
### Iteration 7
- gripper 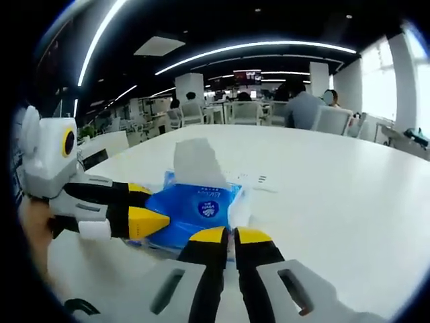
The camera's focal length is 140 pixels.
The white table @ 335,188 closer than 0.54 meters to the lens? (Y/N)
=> Y
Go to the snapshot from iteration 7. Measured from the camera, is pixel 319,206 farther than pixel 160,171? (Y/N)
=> N

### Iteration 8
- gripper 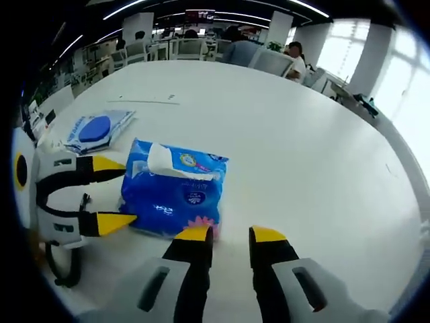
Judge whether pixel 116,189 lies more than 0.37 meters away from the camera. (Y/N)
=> N

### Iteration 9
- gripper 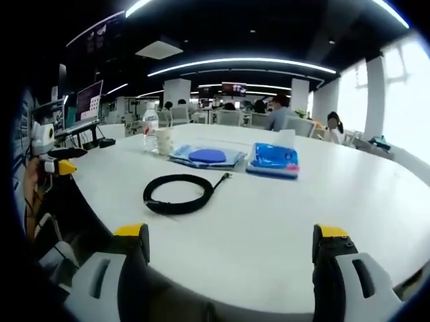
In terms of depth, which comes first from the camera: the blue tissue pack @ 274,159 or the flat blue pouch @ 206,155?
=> blue tissue pack

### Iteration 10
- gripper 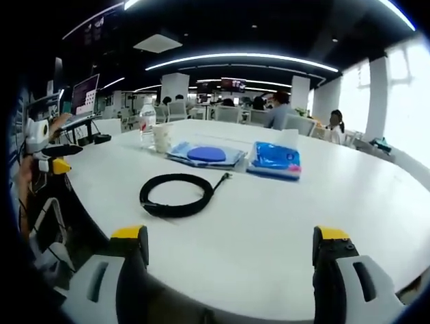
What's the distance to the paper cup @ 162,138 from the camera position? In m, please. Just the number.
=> 0.424
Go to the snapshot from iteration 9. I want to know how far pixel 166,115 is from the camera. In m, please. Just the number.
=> 3.305
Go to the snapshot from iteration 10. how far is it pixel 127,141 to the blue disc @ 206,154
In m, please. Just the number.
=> 0.426
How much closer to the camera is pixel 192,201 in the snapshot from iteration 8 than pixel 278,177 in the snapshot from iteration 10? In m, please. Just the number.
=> 0.196
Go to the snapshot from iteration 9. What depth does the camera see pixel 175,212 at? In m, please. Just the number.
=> 0.198
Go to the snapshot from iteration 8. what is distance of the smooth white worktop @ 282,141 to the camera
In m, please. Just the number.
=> 0.275
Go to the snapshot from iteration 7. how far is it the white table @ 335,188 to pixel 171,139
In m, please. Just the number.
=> 0.727
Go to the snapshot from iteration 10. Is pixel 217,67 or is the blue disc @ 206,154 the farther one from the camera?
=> pixel 217,67
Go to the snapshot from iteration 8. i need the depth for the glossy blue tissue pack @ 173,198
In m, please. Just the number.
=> 0.123
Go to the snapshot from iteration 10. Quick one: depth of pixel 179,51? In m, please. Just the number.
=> 3.564
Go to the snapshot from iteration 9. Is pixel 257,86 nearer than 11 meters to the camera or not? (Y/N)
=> Y
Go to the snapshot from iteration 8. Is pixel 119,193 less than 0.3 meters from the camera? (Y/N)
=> Y
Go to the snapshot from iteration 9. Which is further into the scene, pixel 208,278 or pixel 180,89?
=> pixel 180,89
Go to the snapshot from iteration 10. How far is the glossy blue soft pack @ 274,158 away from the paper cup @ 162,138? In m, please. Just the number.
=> 0.328
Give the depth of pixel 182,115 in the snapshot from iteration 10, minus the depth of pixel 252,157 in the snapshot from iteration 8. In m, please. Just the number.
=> 3.077
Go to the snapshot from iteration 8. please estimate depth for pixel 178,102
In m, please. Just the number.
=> 0.316
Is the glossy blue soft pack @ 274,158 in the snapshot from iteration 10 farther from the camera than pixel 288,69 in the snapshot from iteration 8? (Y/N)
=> N
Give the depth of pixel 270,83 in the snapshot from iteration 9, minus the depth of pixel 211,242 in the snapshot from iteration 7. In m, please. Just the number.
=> 5.116
